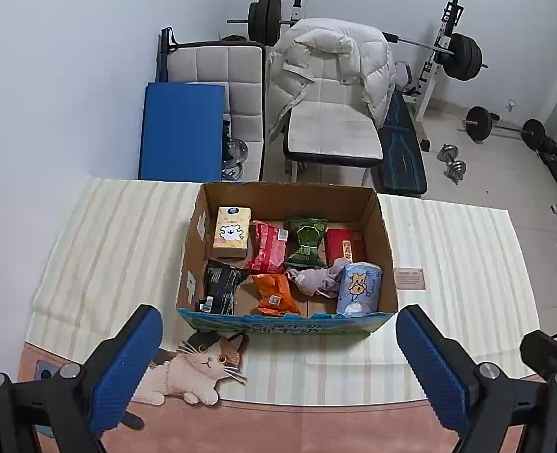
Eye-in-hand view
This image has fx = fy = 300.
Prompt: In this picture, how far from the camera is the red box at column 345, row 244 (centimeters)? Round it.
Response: about 59 centimeters

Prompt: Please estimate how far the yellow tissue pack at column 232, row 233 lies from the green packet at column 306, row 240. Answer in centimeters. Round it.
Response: about 14 centimeters

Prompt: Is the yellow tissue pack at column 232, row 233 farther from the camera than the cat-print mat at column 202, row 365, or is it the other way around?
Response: the yellow tissue pack

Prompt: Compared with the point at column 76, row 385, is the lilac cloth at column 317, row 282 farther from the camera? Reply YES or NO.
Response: YES

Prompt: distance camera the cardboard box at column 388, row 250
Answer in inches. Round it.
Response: about 19 inches

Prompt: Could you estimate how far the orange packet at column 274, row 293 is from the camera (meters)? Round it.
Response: about 0.50 meters

